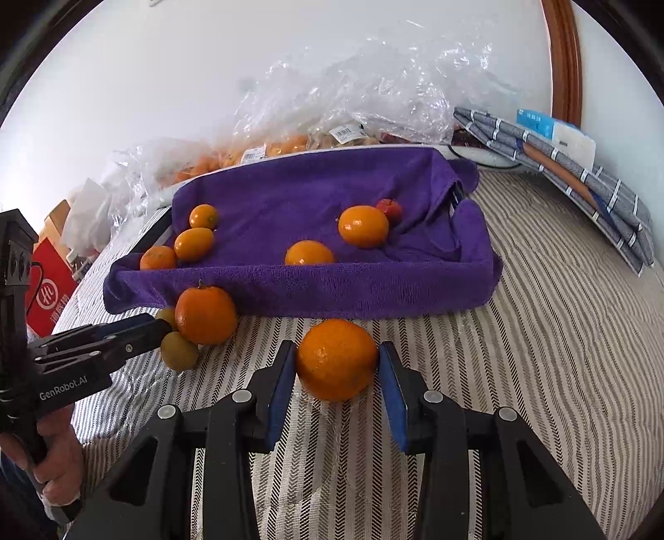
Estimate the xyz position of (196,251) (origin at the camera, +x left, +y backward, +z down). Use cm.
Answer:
(13.2, -21.4, -3.0)

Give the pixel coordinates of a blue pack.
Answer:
[546, 127]

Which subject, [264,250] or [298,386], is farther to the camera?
[264,250]

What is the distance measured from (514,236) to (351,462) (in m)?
0.218

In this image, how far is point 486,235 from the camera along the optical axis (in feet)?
0.471

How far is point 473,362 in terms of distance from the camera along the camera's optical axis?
0.404 ft

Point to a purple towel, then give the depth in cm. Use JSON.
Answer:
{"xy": [374, 291], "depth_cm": 13.8}

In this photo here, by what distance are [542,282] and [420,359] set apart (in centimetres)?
11.9

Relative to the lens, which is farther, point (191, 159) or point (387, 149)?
point (191, 159)

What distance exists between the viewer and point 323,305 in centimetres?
15.1

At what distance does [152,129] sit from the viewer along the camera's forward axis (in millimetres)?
392

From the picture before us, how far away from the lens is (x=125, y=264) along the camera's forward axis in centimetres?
19.9

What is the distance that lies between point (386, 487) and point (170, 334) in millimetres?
157

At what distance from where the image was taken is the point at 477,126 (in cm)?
26.3

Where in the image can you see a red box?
(46,291)

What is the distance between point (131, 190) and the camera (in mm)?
316

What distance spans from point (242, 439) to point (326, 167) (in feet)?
0.957

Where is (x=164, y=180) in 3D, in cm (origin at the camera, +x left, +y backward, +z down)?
(30.3, -34.7, -18.0)

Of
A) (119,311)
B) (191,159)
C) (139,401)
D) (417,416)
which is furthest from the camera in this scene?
(191,159)

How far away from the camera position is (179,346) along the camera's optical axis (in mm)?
142
